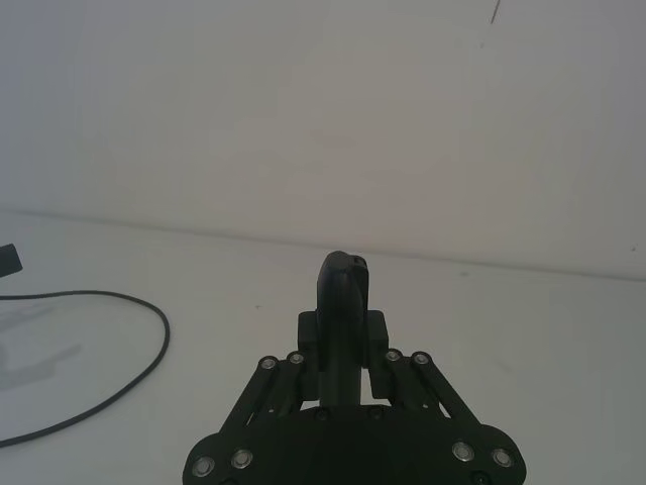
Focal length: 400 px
> Give an estimate of the distance between the spot at column 372, row 205 and the spot at column 46, row 267.
1: 3884 millimeters
2: 1880 millimeters
3: 910 millimeters
4: 440 millimeters
4
> Does the camera see the spot at column 16, row 73 from a shorter distance than the spot at column 527, row 75?
1: Yes
2: No
2
> How far is the spot at column 362, row 304 from where the picture was taken?
1: 94 millimeters
2: 155 millimeters
3: 256 millimeters
2
